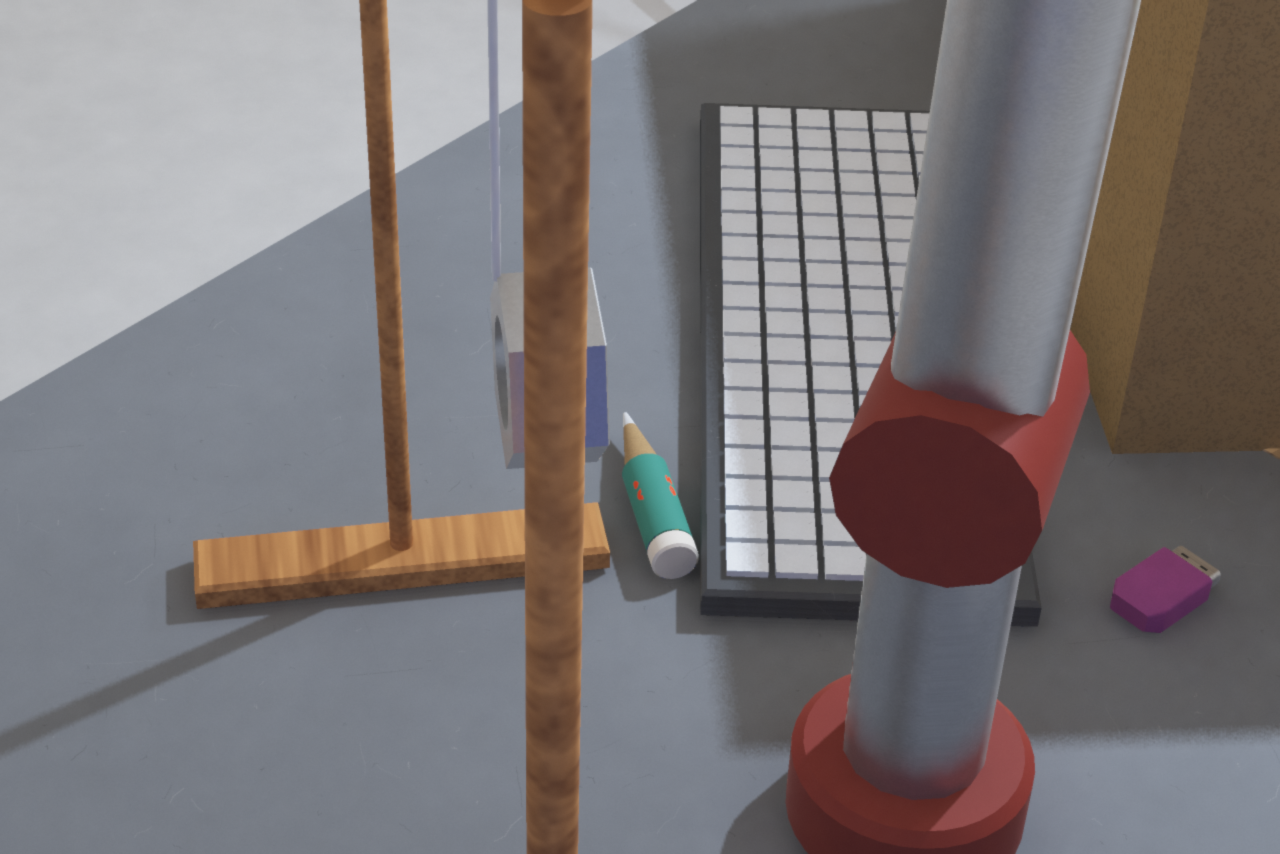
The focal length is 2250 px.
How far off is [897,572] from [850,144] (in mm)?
460

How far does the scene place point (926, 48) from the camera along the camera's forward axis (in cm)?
120.7

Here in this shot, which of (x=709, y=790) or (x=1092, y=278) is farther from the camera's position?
(x=1092, y=278)

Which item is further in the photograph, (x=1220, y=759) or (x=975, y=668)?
(x=1220, y=759)

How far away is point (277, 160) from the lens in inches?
86.56

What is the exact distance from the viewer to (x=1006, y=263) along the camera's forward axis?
2.005 feet

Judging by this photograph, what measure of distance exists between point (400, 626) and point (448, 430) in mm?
118

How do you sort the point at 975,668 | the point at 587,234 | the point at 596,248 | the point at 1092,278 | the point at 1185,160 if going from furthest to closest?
the point at 596,248 > the point at 1092,278 > the point at 1185,160 > the point at 975,668 > the point at 587,234

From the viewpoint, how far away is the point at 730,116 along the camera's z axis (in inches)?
43.93

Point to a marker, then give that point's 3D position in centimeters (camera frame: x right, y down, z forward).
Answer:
(656, 507), at (0.7, 3.2, 88.6)

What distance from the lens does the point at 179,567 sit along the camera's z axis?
0.879 metres

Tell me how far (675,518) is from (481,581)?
8.0cm

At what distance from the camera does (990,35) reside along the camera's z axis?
1.879ft

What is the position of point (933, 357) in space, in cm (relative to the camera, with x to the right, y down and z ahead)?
(8.4, -2.0, 64.0)

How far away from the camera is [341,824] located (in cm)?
78.1

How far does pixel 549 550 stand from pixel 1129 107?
2.072ft

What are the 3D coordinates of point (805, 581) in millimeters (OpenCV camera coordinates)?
(64, 59, 862)

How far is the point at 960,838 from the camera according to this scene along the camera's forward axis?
0.742 meters
